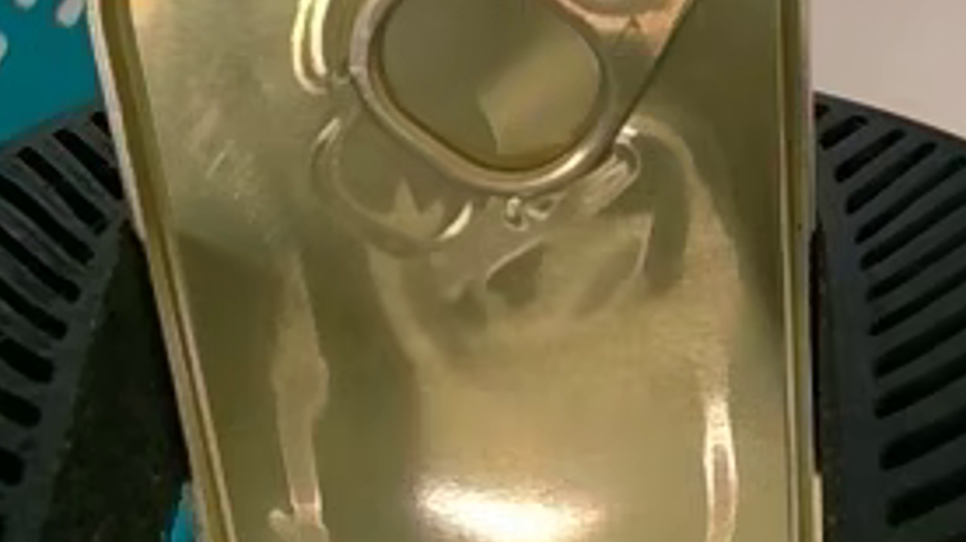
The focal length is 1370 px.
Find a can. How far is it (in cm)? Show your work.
Location: (446, 15)
Edges: (158, 306), (803, 246)
Size in the image = sqrt((803 - 158)^2 + (306 - 246)^2) = 648 px
Physical size ≈ 5.2 cm
Distance from the camera = focal length * physical size / size in the image = 1370 * 5.2 / 648 = 11.0 cm
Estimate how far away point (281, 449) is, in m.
0.113
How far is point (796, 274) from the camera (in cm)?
11.2
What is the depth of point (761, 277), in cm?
11.3
